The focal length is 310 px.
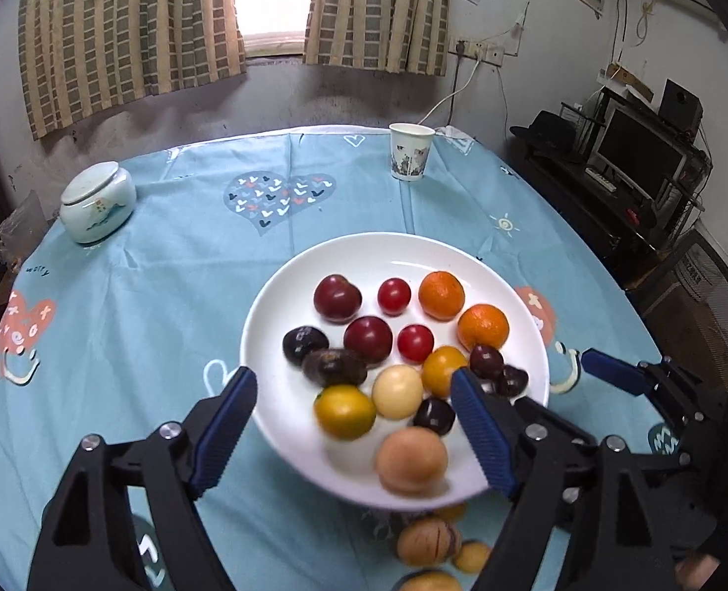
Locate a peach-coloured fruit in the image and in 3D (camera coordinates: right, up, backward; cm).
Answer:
(412, 459), at (3.1, -10.1, -16.7)

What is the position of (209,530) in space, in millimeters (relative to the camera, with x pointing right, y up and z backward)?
(-106, -168, -146)

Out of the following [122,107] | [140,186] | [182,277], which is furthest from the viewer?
[122,107]

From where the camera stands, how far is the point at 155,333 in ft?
0.796

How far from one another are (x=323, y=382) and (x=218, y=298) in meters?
0.154

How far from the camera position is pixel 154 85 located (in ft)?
1.838

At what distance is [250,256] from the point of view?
0.321 m

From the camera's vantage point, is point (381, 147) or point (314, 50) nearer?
point (381, 147)

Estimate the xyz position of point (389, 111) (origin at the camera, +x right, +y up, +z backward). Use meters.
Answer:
(0.102, 0.680, -0.981)

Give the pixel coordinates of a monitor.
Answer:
(644,153)

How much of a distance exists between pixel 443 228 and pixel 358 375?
250mm

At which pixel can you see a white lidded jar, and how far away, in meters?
(97, 202), 0.280 meters

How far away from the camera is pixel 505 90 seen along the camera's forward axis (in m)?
0.957

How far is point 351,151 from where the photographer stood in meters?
0.499

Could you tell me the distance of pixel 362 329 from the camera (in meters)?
0.227

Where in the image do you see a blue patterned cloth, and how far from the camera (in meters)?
(153, 282), 0.281 meters

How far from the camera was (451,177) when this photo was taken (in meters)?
0.479

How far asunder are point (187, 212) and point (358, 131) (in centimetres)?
37.6

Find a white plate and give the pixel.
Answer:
[273, 300]

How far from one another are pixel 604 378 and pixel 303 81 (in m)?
1.086

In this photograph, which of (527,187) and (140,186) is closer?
(140,186)

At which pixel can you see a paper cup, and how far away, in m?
(411, 151), 0.421 m

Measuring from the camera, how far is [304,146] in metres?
0.499
